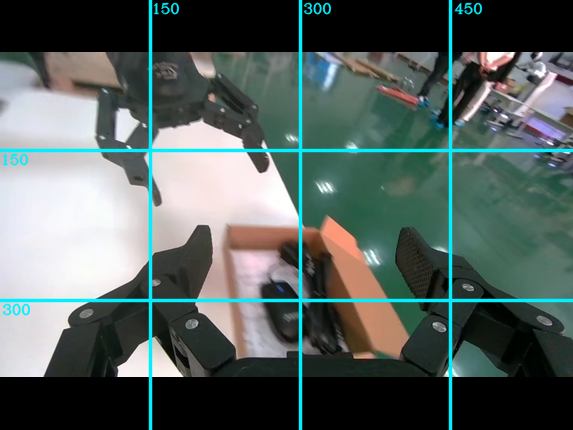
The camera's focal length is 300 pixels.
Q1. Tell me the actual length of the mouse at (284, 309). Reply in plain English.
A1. Maybe 97 mm.

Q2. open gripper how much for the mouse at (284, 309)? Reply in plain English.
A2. About 56 mm across.

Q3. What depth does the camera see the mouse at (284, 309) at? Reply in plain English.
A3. I'd say 436 mm.

